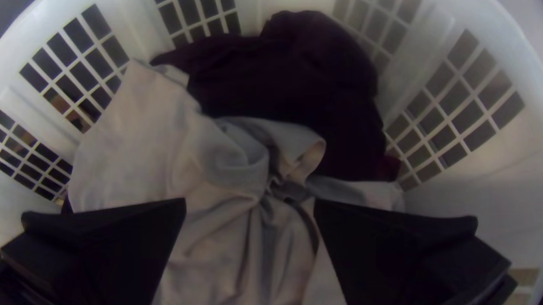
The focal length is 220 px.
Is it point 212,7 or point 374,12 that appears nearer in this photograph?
point 374,12

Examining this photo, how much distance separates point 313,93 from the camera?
16.5cm

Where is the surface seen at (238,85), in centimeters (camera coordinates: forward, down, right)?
(17.3, -5.5, -2.6)

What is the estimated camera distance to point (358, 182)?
173 mm

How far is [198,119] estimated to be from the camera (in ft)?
0.508

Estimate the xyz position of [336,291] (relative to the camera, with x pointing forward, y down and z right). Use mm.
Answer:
(116, 88, 44)

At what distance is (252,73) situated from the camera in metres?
0.174

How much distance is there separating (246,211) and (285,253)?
3.8cm

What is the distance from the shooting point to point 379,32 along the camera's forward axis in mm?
170

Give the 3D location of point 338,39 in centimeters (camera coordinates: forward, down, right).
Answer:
(17.2, -10.0, 6.2)

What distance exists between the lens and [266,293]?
117 millimetres

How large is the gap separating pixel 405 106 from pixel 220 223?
20.8cm

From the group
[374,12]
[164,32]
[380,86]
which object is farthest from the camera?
[380,86]

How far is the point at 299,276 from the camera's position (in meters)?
0.126

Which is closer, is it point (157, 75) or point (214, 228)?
point (214, 228)

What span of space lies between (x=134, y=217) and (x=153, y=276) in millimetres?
30

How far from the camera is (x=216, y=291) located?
11.5 centimetres

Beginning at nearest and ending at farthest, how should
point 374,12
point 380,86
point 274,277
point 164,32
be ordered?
1. point 274,277
2. point 374,12
3. point 164,32
4. point 380,86

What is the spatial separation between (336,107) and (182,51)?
0.149 m

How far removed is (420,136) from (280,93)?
0.161m

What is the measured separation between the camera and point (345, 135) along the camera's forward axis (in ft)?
0.561

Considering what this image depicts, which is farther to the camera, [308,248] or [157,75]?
[157,75]

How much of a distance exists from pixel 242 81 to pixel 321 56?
69mm
